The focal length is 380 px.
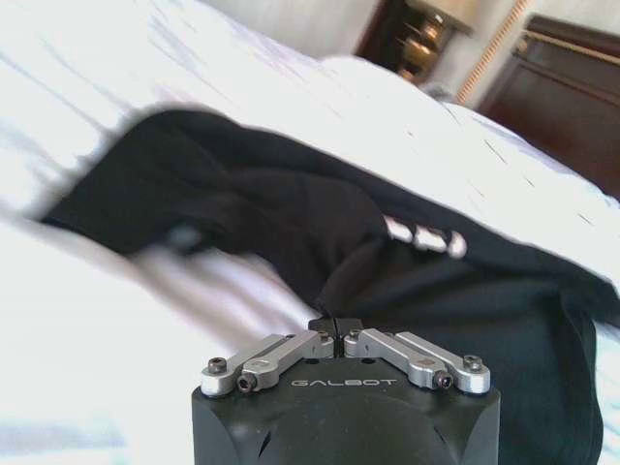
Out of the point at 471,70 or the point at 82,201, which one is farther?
the point at 471,70

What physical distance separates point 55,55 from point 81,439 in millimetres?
462

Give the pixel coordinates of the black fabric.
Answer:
(407,291)

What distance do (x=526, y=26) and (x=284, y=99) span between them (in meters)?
1.90

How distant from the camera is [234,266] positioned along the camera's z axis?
11.45 inches

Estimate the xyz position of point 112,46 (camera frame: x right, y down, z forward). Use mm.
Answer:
(-294, -282, 560)

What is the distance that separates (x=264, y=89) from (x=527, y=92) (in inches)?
69.04

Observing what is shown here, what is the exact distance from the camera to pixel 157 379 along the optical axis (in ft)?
0.64

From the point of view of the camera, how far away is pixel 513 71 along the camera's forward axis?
6.596 ft

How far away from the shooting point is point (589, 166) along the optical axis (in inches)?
64.34

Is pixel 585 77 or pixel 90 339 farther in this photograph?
pixel 585 77

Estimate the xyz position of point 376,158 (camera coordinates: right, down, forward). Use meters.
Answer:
(0.117, -0.142, 0.687)

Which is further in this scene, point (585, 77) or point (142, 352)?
point (585, 77)

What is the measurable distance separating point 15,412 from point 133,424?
47 millimetres

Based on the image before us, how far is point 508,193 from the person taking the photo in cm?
83.0

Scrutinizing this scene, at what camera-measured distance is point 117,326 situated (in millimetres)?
208

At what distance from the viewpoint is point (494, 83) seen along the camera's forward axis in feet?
6.94

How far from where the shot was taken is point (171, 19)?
2.836 feet
